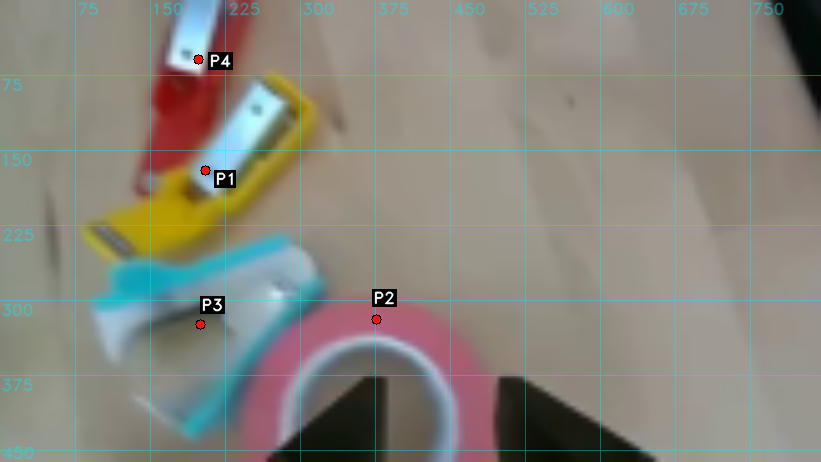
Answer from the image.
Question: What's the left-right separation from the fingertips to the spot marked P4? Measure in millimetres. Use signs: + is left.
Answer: 64

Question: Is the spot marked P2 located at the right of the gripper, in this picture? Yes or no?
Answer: no

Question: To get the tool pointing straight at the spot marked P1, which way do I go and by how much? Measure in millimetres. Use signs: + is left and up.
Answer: (61, 33)

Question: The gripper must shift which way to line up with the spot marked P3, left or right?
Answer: left

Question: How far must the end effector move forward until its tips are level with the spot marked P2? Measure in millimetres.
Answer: 56

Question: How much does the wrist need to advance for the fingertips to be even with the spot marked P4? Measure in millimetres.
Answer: 88

